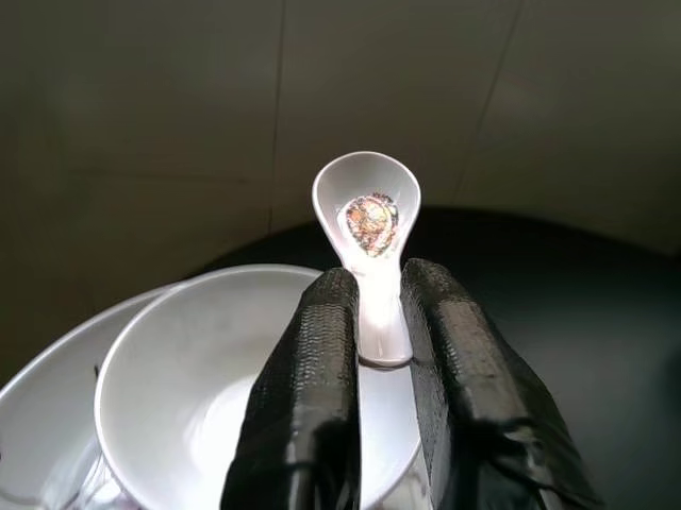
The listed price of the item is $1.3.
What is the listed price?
$1.3
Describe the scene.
A gripper with two dark fingers holds a short white spoon with a colorful design in its bowl. White round dishes sit at the lower left, and a large dark round surface is on the right. A dim wall with thin seam lines fills the background.
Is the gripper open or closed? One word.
Closed
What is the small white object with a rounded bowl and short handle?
A white spoon
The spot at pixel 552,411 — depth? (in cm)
6.1 cm
